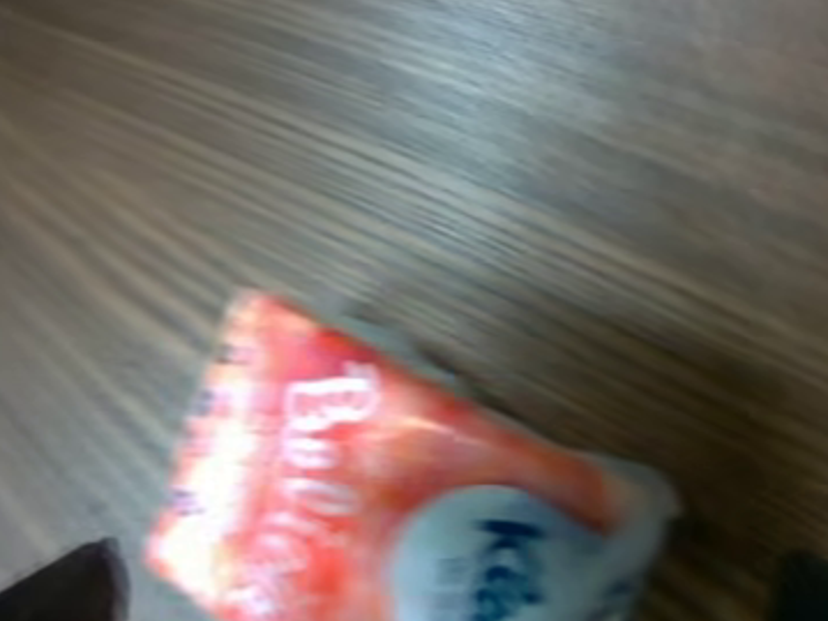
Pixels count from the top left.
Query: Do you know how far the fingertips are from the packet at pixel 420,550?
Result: roughly 0.5 cm
